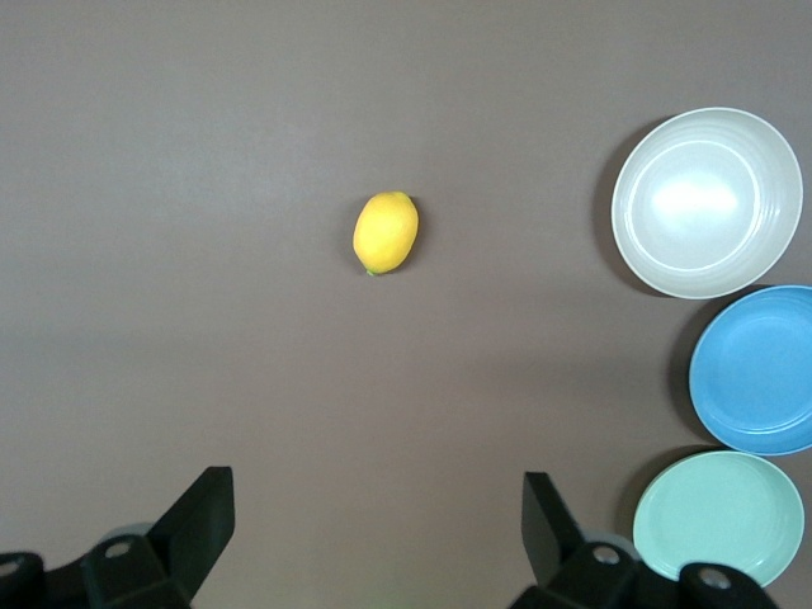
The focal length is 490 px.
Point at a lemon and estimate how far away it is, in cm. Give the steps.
Position in the image: (385, 235)
Edges: (377, 274), (393, 192)
Apparent span = sqrt((393 - 377)^2 + (274 - 192)^2) = 84 px
Actual span: about 8.6 cm
Distance from the camera = focal length * actual span / apparent span = 490 * 8.6 / 84 = 50.2 cm
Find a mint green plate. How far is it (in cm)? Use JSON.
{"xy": [723, 506], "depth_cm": 58.9}
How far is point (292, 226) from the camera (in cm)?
55.3
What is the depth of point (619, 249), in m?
0.52
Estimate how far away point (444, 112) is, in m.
0.53
